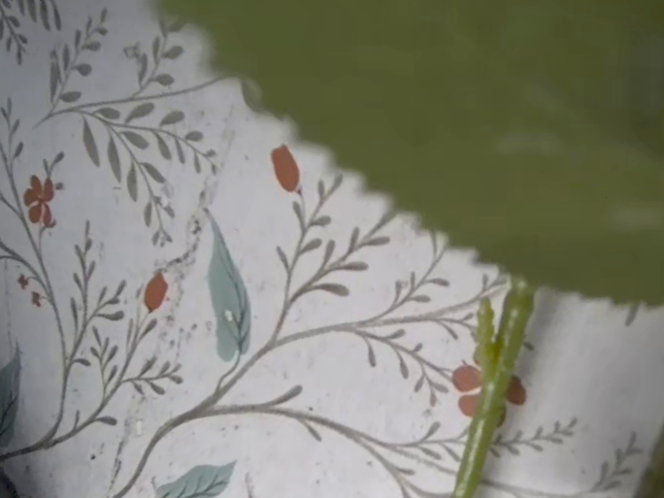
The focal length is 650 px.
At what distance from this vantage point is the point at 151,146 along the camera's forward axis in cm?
18.0

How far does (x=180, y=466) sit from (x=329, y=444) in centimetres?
4.9

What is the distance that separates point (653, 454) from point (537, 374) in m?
0.026

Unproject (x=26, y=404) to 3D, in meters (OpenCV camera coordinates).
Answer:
(-0.084, 0.044, 0.216)

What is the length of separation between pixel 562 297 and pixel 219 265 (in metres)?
0.085

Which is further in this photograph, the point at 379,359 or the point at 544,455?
the point at 379,359

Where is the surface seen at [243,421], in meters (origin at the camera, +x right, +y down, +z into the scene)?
(-0.020, 0.039, 0.164)

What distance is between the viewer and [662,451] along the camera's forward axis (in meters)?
0.102

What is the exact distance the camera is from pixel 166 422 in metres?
0.181

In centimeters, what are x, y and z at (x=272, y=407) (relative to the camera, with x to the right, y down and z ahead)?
(-1.3, 3.5, 15.8)

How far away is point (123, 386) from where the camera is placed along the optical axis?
19.0 centimetres

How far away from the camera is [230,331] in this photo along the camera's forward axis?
16.6cm

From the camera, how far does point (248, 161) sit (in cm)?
16.1

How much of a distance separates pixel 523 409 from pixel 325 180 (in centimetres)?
6.2

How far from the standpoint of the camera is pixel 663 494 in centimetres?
10.1

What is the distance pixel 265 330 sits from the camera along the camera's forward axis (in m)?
0.159

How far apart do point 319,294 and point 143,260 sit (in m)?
0.055

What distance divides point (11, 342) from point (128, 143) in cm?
7.4

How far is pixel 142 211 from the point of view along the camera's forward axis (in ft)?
0.600
